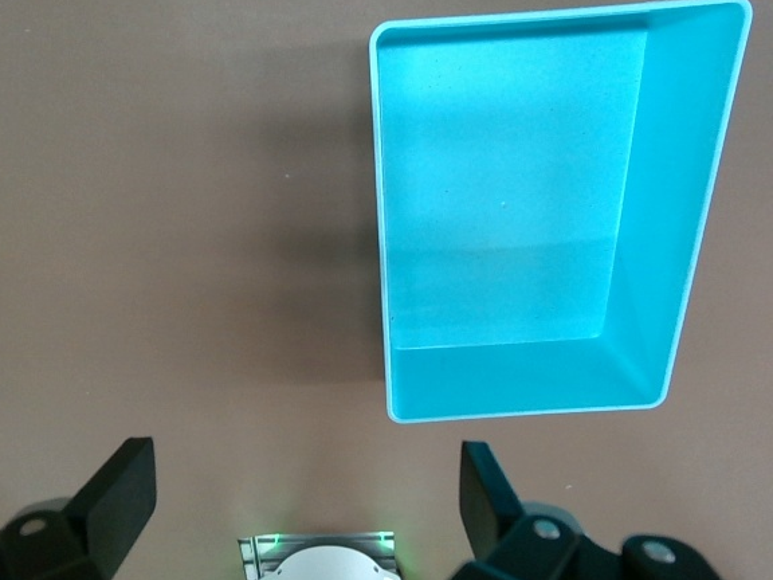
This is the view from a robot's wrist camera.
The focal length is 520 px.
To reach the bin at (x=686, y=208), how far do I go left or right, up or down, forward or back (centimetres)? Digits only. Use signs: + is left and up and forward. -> (-26.9, 7.6, 23.2)
